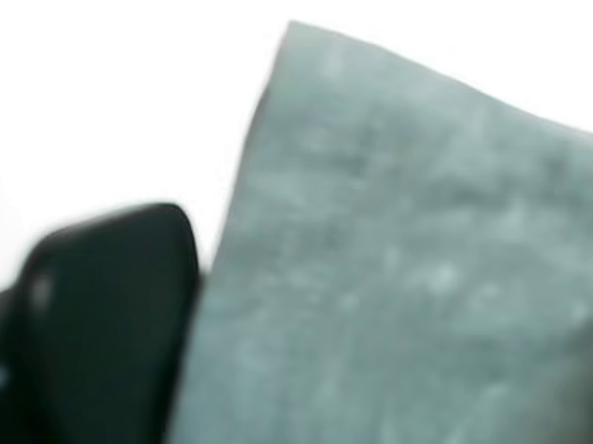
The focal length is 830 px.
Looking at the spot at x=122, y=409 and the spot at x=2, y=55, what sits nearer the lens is the spot at x=122, y=409.
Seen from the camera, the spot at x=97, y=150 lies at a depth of 14cm.
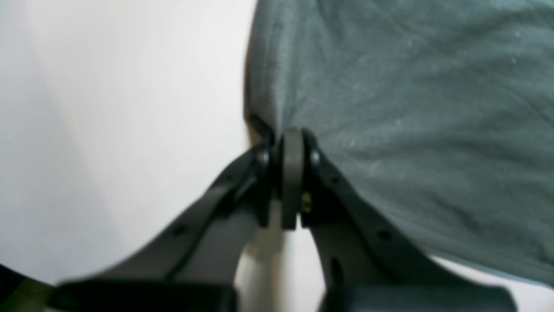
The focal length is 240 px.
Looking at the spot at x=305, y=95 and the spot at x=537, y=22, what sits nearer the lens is the spot at x=305, y=95.
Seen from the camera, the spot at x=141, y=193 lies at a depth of 11cm.
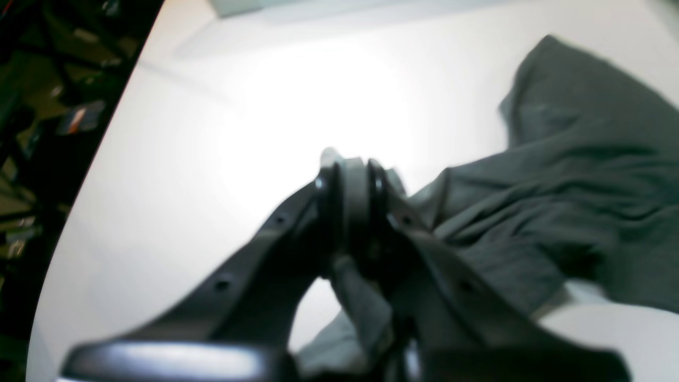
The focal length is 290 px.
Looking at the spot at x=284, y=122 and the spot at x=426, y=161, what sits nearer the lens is the spot at x=426, y=161.
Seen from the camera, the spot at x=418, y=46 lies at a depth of 44cm.
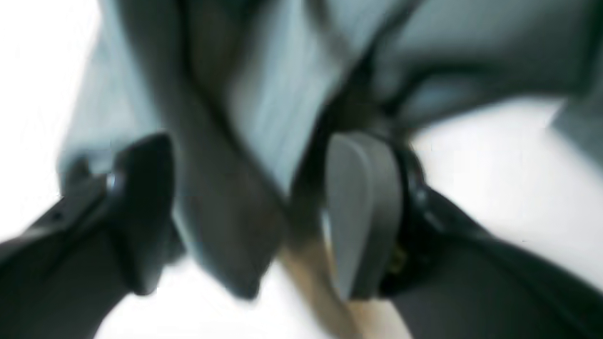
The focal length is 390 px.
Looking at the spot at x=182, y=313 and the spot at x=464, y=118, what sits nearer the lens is the spot at x=464, y=118.
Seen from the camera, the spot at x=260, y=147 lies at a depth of 18cm.
